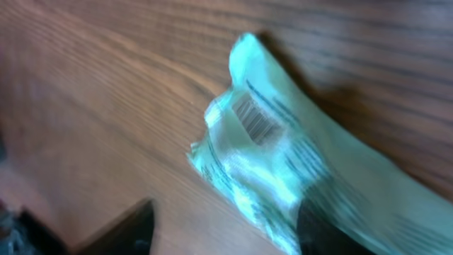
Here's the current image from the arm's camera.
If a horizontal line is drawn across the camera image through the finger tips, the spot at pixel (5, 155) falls above it.
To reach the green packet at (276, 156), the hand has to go right.
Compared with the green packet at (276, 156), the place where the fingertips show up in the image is lower.
